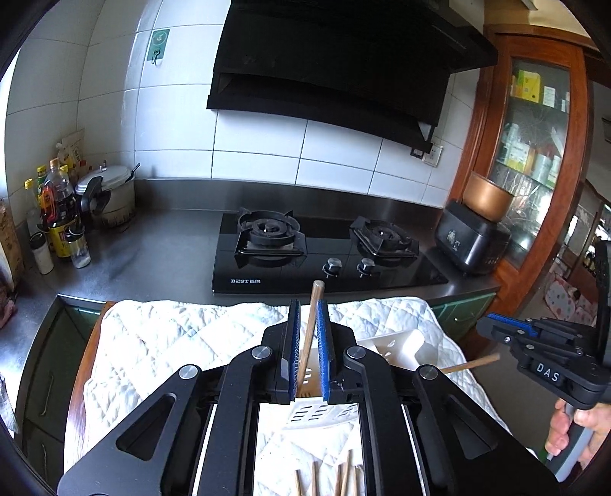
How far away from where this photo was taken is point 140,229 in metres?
0.631

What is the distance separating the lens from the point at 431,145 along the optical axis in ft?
2.818

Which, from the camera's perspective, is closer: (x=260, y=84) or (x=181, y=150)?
(x=260, y=84)

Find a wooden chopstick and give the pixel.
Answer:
(310, 328)

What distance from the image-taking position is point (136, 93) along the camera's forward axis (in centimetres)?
54.0

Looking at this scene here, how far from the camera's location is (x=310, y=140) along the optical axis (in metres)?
0.821

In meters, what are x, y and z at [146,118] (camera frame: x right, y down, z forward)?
(-0.586, -0.464, 0.608)

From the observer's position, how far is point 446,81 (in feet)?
2.222

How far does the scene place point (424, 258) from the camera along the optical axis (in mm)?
830

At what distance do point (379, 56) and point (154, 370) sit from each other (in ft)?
3.456

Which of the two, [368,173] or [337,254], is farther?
[368,173]

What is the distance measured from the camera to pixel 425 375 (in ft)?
0.205

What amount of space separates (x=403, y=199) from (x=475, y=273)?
49.2 cm

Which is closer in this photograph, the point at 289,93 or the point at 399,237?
the point at 289,93

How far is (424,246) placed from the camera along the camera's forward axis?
3.034 ft

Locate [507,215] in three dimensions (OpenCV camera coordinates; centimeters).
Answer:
(96.2, -15.3, 83.0)

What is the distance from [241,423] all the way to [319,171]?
920 mm

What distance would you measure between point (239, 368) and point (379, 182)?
3.370 feet
